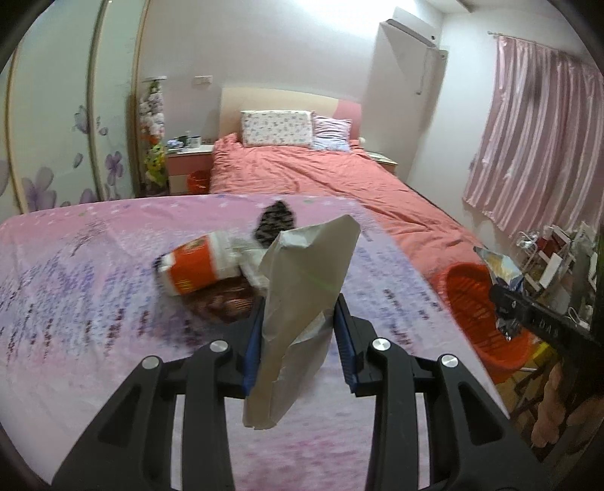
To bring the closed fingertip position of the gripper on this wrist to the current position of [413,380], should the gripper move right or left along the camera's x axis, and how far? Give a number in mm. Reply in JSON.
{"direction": "right", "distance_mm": 36}

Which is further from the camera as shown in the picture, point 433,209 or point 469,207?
point 469,207

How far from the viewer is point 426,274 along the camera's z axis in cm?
78.5

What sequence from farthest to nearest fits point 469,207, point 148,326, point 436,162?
1. point 436,162
2. point 469,207
3. point 148,326

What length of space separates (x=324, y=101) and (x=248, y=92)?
784 mm

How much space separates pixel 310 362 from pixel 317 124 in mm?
2352

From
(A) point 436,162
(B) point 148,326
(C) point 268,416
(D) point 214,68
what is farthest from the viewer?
(A) point 436,162

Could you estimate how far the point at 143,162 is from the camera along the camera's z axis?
179.5 cm

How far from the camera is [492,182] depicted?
5.880ft

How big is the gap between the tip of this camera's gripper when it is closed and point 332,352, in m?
0.14

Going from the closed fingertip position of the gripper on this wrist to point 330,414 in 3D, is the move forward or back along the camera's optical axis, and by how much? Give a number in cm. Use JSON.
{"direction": "forward", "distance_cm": 4.5}

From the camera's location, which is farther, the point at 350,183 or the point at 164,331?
the point at 350,183

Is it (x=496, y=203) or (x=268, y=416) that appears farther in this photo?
(x=496, y=203)

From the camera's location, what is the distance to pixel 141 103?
1385 mm

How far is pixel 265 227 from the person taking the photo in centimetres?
34.8

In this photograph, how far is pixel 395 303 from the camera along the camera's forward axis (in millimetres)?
306

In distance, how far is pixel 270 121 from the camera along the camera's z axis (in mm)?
1869

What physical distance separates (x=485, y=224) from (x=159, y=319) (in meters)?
2.88

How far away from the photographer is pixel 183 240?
34.6cm

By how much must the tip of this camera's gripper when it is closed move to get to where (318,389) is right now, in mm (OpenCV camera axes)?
(18, 106, 66)

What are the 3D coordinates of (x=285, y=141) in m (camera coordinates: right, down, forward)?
(-0.134, -0.947, 1.940)

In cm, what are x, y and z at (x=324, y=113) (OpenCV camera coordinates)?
(24.6, -136.3, 209.1)

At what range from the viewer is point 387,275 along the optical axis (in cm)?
35.5

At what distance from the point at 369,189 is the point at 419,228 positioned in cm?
47.3

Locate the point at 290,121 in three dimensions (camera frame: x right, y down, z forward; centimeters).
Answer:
(-9.9, -116.1, 193.1)

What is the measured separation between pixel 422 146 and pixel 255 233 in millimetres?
3251

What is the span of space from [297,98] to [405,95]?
1.46m
